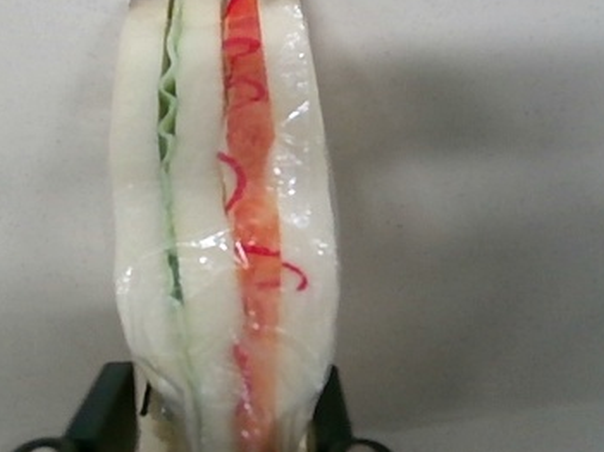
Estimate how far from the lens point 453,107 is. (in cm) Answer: 19.4
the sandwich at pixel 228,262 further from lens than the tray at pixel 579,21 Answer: no
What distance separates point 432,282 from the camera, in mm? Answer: 215
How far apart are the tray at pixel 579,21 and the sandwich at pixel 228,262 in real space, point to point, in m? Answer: 0.123
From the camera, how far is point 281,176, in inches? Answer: 5.5
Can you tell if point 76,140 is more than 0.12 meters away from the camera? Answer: yes
